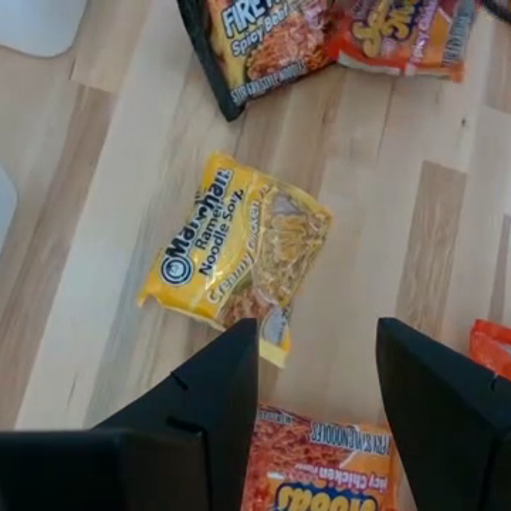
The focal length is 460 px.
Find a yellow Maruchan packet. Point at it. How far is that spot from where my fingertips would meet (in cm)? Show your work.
Where the fingertips would meet: pixel (318, 340), depth ≈ 11.0 cm
Yellow Maruchan packet: pixel (232, 264), depth ≈ 32.8 cm
Forward = object depth − fingertip depth = 32.8 − 11.0 = 21.8 cm
Right of the fingertips ≈ -4.1 cm
Down from the fingertips ≈ -1.6 cm
Distance = √(forward² + right² + down²) = √(21.8² + (-4.1)² + (-1.6)²) = 22.2 cm
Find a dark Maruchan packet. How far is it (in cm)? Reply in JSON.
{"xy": [257, 37], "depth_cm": 35.6}
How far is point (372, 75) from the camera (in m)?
0.418
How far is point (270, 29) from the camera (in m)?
0.358
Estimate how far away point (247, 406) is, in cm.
8.9
